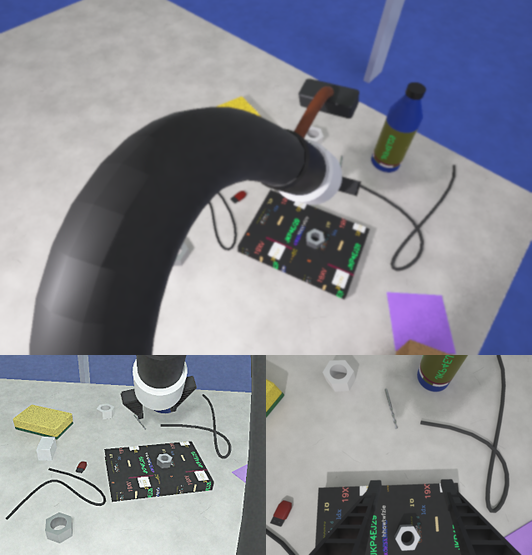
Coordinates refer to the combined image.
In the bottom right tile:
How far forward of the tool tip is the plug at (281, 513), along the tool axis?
The approach-axis offset between the TCP and the plug at (281, 513) is 26 mm.

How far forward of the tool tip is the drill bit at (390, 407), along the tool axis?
The approach-axis offset between the TCP and the drill bit at (390, 407) is 143 mm.

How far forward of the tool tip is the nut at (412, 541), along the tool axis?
The approach-axis offset between the TCP and the nut at (412, 541) is 12 mm.

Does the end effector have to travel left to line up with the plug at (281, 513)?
yep

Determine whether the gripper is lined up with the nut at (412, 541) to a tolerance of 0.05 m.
nope

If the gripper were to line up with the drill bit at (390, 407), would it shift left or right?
The side of the gripper that the drill bit at (390, 407) is on is the left.

